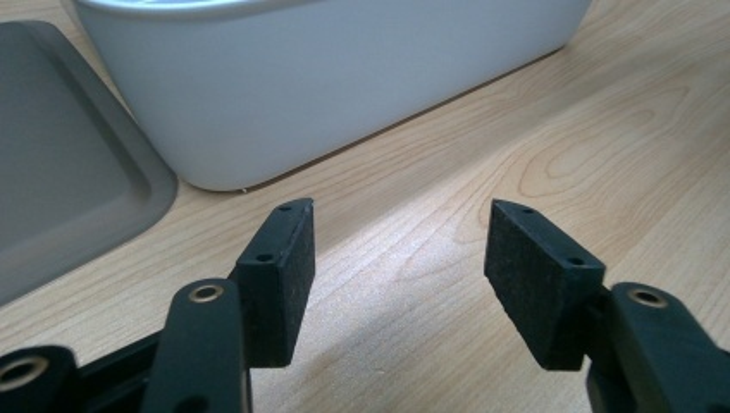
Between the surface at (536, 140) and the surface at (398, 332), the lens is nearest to the surface at (398, 332).
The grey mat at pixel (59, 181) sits 159 mm from the camera.
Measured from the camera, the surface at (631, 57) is 272 mm away.
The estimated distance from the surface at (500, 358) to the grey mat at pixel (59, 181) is 189 mm.
